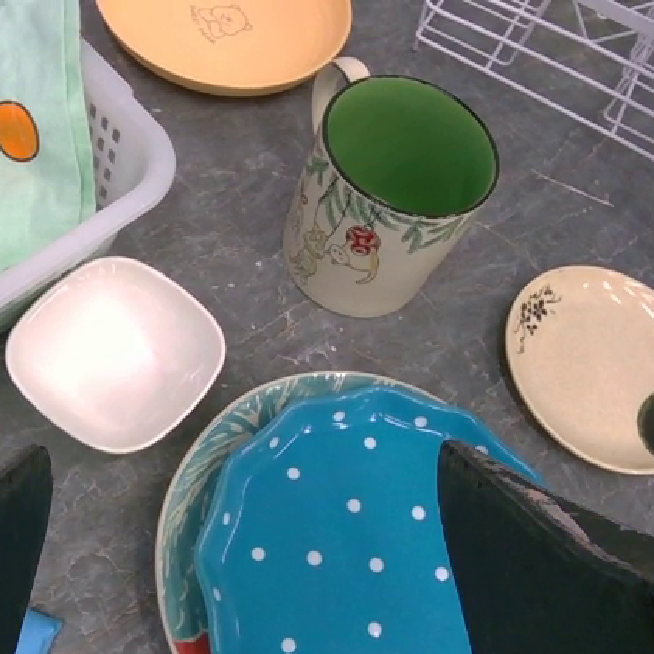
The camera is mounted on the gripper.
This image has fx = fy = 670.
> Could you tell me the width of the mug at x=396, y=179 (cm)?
About 9.5 cm.
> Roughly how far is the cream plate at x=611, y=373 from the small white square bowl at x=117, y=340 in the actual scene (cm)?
~33.0 cm
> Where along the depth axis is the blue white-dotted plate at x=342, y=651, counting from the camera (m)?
The blue white-dotted plate at x=342, y=651 sits about 0.331 m away.
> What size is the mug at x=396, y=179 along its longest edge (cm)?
around 14.3 cm
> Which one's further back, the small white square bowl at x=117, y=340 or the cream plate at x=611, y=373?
My answer is the cream plate.
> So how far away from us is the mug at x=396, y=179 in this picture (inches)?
Roughly 17.0 in.
